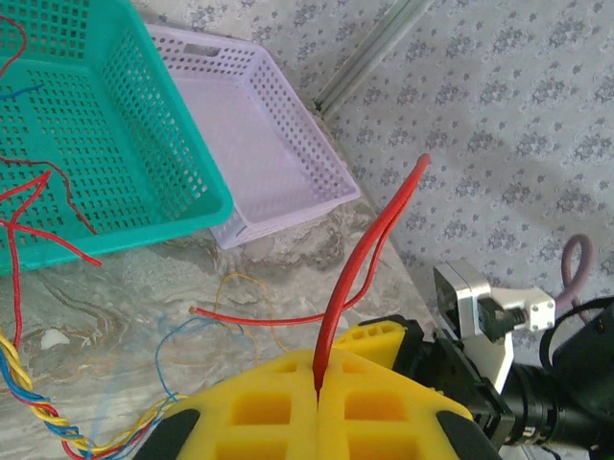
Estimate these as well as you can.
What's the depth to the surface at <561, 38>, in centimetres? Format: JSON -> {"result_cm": 59.0}
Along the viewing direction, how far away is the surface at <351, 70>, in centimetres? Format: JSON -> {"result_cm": 84.0}
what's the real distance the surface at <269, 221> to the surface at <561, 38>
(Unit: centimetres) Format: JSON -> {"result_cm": 55.1}
